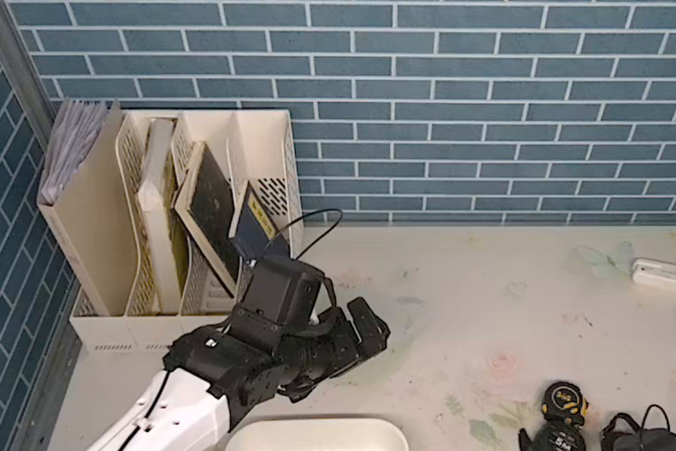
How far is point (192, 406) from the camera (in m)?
0.520
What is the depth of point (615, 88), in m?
1.046
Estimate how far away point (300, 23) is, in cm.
96.6
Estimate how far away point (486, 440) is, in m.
0.964
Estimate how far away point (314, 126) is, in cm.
110.0
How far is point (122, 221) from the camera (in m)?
0.967
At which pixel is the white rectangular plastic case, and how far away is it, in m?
(673, 277), 1.139 m
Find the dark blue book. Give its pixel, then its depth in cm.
(262, 243), 108.1 cm
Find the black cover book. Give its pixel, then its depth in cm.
(205, 207), 100.9 cm
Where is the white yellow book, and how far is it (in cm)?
(162, 200), 90.0 cm
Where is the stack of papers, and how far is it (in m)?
(78, 125), 0.944 m
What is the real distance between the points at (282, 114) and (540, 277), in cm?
51.2
